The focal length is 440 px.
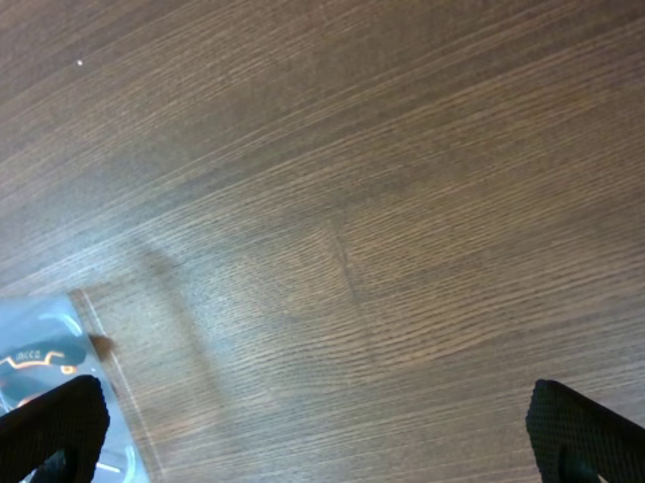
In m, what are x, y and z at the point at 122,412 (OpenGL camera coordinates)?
(-0.145, -0.125, -0.314)

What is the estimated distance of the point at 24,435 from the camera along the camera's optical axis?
0.226ft

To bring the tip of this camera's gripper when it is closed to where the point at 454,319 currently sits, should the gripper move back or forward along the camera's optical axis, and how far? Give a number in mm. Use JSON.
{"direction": "forward", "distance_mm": 161}

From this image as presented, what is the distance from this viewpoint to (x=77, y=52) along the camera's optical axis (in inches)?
12.36

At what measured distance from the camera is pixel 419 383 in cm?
26.2

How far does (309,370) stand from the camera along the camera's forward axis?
0.278 m

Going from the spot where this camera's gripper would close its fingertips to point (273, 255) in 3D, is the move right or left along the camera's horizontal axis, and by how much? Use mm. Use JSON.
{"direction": "left", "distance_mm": 31}

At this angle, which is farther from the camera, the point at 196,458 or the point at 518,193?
the point at 196,458

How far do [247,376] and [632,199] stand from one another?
0.817 ft

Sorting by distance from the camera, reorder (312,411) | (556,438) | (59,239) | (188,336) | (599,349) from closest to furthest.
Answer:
1. (556,438)
2. (599,349)
3. (312,411)
4. (188,336)
5. (59,239)

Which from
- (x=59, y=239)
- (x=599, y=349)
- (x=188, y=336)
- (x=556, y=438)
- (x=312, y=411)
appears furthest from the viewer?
(x=59, y=239)

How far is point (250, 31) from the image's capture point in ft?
0.921

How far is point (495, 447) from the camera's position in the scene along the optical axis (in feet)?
0.828

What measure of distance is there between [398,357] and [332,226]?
0.294ft

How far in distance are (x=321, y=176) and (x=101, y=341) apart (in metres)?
0.203

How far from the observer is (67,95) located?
0.317 m

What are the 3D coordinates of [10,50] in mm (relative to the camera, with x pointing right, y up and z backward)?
(-240, 147, -329)

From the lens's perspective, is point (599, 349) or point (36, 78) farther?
point (36, 78)

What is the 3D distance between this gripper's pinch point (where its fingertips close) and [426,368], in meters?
0.182

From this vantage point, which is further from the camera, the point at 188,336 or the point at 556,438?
the point at 188,336

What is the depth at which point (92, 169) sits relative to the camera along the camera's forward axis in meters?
0.314

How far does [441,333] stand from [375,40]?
180 mm

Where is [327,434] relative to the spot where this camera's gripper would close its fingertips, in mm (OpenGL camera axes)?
(4, -88, -182)

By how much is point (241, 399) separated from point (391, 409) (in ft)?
0.327

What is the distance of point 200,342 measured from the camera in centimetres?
29.7

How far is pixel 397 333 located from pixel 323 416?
7.3 centimetres

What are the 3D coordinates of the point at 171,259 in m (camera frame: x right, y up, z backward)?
(-0.105, -0.013, -0.300)
